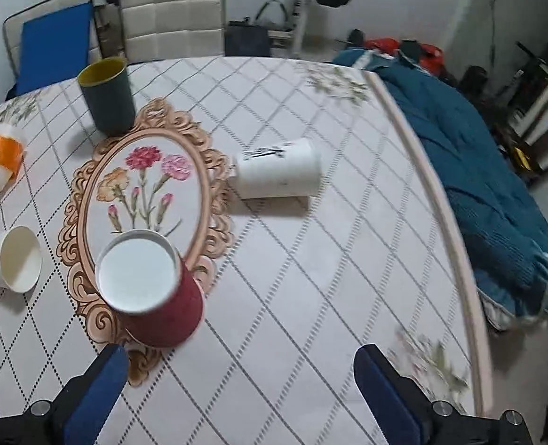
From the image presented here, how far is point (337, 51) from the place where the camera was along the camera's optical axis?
2231 millimetres

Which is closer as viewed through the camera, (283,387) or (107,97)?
(283,387)

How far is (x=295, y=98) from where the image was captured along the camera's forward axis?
0.484 metres

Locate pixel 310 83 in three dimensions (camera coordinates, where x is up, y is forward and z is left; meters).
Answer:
(0.275, 0.522, -0.076)

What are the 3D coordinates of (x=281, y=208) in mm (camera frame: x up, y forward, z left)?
(18, 357, -9)

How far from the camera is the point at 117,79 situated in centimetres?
30.1

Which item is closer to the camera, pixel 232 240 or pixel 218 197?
pixel 232 240

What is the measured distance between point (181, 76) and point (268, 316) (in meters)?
0.456

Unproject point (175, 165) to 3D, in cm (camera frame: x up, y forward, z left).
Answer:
(7.9, 36.8, 12.9)

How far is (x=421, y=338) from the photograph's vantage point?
0.300 metres

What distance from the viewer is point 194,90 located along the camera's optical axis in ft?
1.514

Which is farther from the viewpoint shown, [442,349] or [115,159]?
[115,159]

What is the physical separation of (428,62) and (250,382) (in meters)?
2.513

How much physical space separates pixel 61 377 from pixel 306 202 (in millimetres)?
357

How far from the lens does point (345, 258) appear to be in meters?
0.336

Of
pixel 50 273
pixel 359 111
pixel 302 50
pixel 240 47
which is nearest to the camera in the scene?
pixel 50 273

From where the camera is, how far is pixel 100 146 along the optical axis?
37.2 centimetres

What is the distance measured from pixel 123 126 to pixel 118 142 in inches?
1.04

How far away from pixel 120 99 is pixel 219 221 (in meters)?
0.219

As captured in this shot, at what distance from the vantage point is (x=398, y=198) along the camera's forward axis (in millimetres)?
401

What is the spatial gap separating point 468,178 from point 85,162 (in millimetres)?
1238

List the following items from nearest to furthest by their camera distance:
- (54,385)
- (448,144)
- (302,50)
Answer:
(54,385) < (448,144) < (302,50)

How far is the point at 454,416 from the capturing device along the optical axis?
6.4 cm
